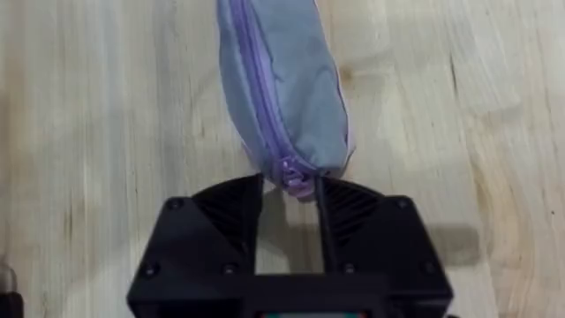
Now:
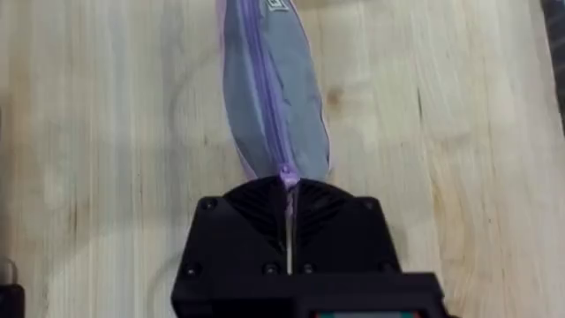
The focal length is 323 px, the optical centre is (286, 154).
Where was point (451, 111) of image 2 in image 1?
[494, 79]
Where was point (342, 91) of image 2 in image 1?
[356, 65]
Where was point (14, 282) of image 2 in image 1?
[14, 290]
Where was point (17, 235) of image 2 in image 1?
[15, 241]
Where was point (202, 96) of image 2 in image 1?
[198, 82]
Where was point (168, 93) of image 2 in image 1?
[161, 81]
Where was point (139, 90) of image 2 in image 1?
[132, 81]
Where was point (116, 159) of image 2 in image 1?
[110, 156]
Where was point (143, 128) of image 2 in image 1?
[137, 121]
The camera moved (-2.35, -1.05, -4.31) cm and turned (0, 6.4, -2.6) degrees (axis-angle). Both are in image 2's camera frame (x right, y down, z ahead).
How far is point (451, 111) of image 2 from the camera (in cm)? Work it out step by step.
Match in image 1: (494, 79)
Lens distortion: small
Without the rotation = (494, 79) rotated by (0, -6.4, 2.6) degrees = (449, 92)
Disparity in y = 92 − 111 = -19 px
Pixels from centre = 92 − 154 = -62 px
Depth = (focal length × move down − pixels from centre × move ahead) / disparity = (323 × (-1.05) − (-62) × (-4.31)) / (-19) = (-339.15 − 267.22) / (-19) = -606.37 / (-19) = 31.9 cm
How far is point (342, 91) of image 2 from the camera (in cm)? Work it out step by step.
Match in image 1: (356, 65)
Lens distortion: small
Without the rotation = (356, 65) rotated by (0, -6.4, 2.6) degrees = (323, 69)
Disparity in y = 69 − 91 = -22 px
Pixels from centre = 69 − 154 = -85 px
Depth = (focal length × move down − pixels from centre × move ahead) / disparity = (323 × (-1.05) − (-85) × (-4.31)) / (-22) = (-339.15 − 366.35) / (-22) = -705.5 / (-22) = 32.1 cm
